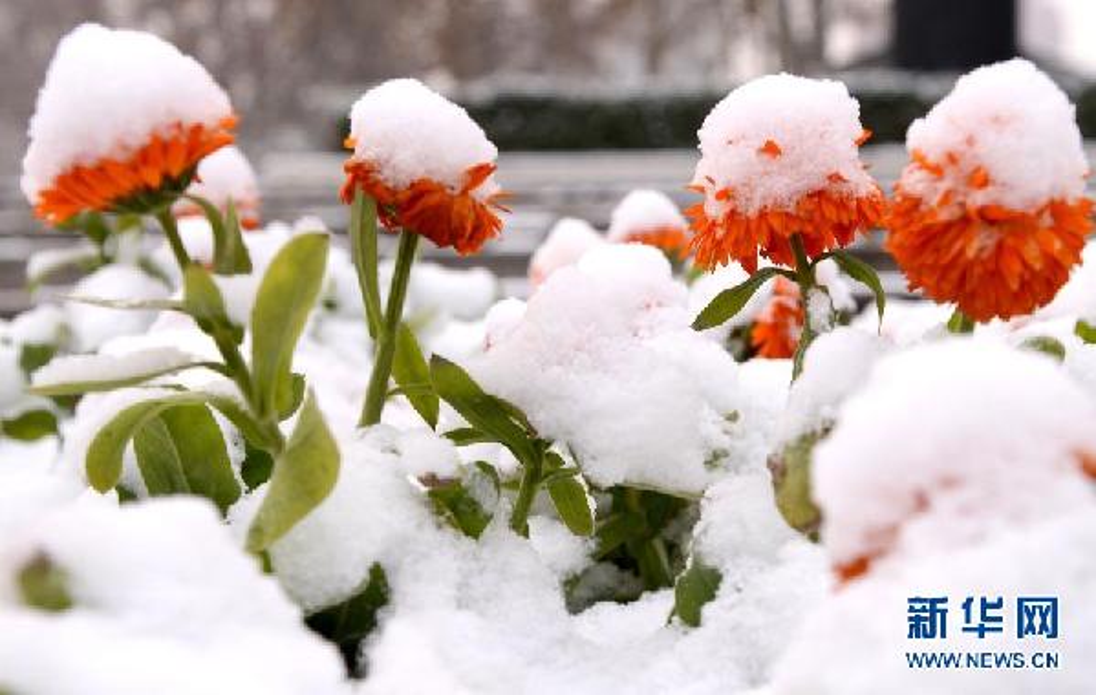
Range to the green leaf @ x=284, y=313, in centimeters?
Roughly 53 cm.
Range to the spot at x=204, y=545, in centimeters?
Roughly 44 cm.
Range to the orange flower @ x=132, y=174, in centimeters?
Roughly 53 cm.
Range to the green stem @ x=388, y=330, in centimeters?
Roughly 59 cm.
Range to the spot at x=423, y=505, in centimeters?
Roughly 56 cm.
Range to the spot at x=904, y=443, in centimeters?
Roughly 40 cm.
